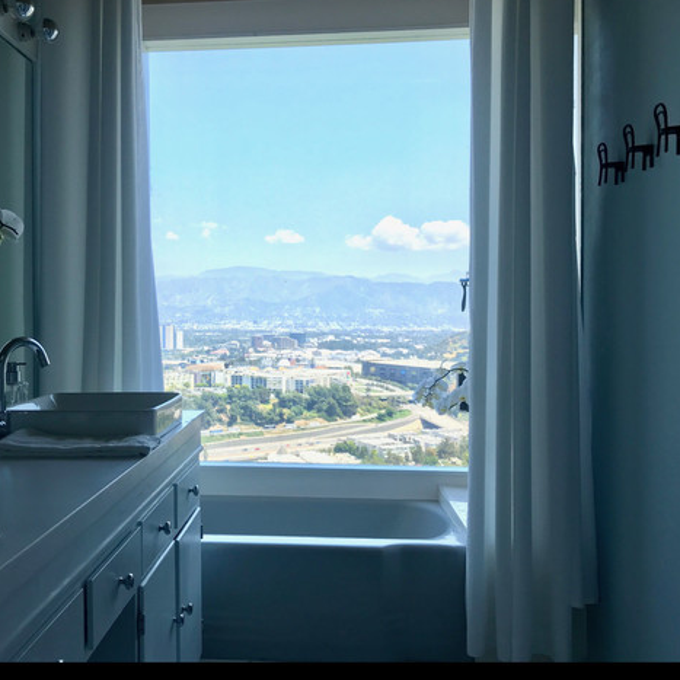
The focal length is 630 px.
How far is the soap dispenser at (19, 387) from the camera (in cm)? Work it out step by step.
Opposite edges: (14, 361), (16, 405)
True size ≈ 13.3 cm
Size in the image = sqrt((16 - 14)^2 + (405 - 361)^2) = 44 px
Distance from the camera = focal length * true size / size in the image = 630 * 13.3 / 44 = 190.4 cm
